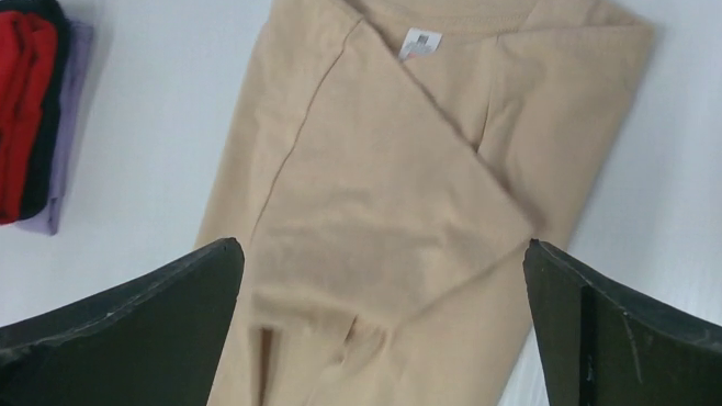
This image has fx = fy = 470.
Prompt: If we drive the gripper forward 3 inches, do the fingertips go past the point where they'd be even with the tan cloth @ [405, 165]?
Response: No.

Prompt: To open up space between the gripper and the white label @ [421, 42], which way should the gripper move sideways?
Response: Left.

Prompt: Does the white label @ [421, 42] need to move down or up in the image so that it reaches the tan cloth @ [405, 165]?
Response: Down.

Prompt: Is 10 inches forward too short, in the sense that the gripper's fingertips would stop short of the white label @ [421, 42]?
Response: No.

